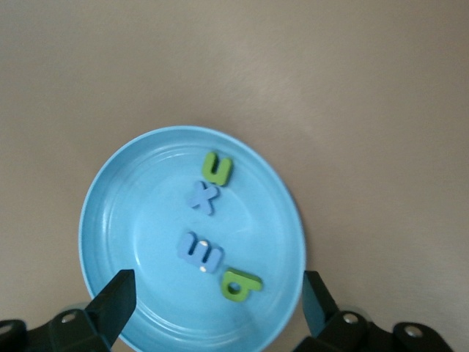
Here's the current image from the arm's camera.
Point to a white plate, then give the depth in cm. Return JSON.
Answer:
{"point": null, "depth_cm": null}
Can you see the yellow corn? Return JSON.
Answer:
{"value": false}
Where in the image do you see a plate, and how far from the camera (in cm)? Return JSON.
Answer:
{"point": [131, 220], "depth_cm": 26.4}
